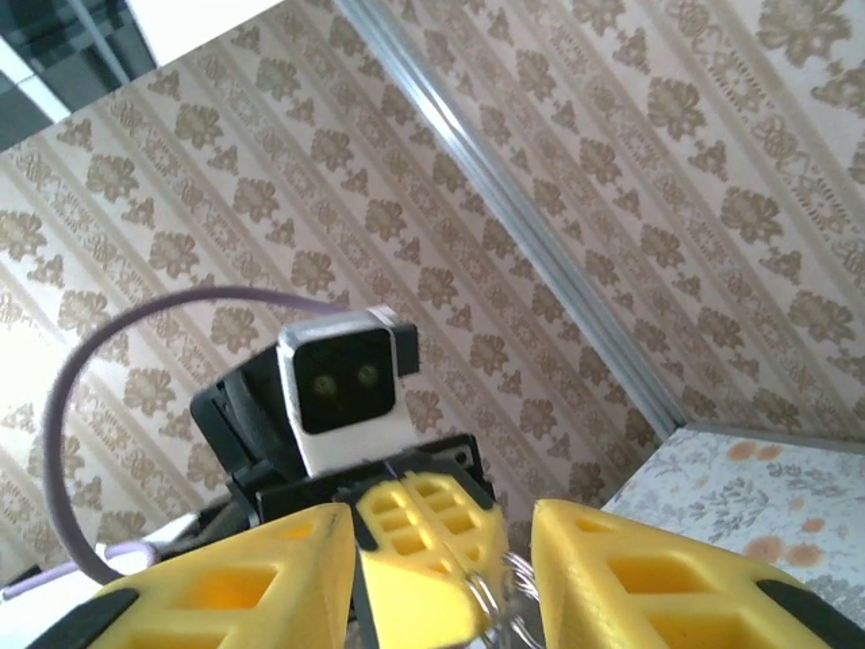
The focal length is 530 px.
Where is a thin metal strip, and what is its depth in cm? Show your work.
Position in the image: (385, 39)
Opposite edges: (500, 220), (529, 199)
Span in pixels = sqrt((529 - 500)^2 + (220 - 199)^2) = 36 px
Physical span: about 5.6 cm
Depth = focal length * physical span / span in pixels = 530 * 5.6 / 36 = 82.4 cm
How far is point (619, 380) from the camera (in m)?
0.91
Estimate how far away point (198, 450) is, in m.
0.74
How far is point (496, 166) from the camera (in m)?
0.85
